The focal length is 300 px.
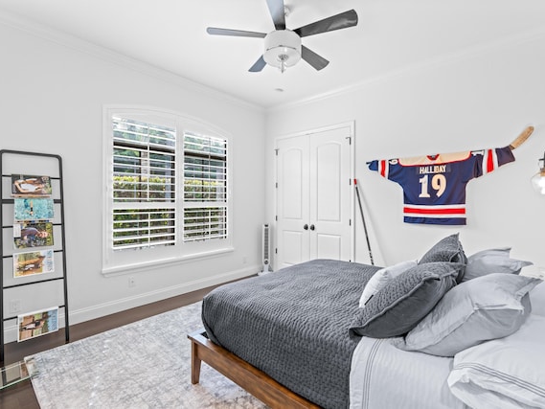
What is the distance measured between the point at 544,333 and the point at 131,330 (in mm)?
3009

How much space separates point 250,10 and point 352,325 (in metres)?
2.45

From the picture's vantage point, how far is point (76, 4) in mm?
2465

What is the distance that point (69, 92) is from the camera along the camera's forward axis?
3.00 meters

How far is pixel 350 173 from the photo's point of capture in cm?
403

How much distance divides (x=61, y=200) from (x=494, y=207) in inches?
164

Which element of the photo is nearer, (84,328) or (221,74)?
(84,328)

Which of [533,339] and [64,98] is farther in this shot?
[64,98]

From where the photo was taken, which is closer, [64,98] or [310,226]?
[64,98]

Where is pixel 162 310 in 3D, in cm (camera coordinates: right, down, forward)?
(-121, 117, 337)

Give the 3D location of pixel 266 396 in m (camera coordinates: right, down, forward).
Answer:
(-0.03, 0.99, 1.57)

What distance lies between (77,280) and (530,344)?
3513 millimetres

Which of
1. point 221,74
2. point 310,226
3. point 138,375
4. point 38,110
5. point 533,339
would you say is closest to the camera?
point 533,339

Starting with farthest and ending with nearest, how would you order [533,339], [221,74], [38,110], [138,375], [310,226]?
1. [310,226]
2. [221,74]
3. [38,110]
4. [138,375]
5. [533,339]

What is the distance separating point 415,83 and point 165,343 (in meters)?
3.73

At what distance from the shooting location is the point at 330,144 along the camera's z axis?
422 cm

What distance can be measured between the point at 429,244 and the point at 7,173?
4.16 meters

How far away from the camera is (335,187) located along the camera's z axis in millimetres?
4179

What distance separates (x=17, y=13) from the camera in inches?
103

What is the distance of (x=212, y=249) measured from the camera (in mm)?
4347

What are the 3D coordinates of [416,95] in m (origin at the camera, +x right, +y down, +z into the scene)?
(1.66, -1.26, 3.44)

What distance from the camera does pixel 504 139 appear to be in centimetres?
289

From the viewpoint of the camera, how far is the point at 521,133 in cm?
278
